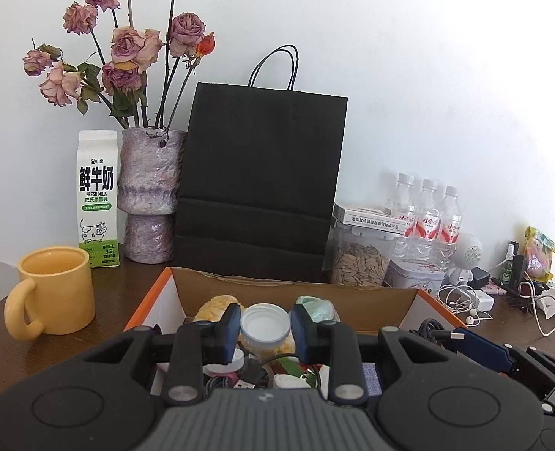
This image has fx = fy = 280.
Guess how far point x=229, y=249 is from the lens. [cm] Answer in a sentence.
In this image, the depth of point x=229, y=249 is roughly 46.6 cm.
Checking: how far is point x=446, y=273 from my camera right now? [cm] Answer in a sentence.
In this image, the depth of point x=446, y=273 is roughly 56.4 cm.
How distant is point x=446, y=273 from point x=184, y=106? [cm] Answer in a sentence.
The distance from point x=184, y=106 to point x=446, y=273 is 66.7 cm.
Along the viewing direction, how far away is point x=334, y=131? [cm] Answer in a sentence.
The estimated depth of point x=334, y=131 from the camera is 42.4 cm.
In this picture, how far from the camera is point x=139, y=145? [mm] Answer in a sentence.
The distance between the lens and point x=139, y=145 is 413 mm.
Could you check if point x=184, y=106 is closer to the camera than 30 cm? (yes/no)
No.
